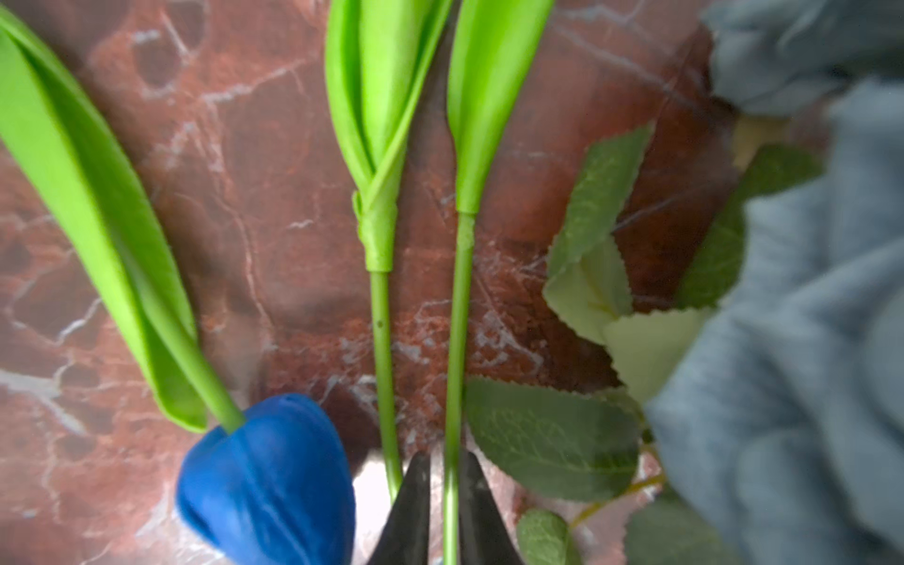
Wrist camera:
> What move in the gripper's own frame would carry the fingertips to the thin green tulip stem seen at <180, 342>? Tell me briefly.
The fingertips need to go 6.3 centimeters left, 4.3 centimeters up and 0.1 centimeters back.
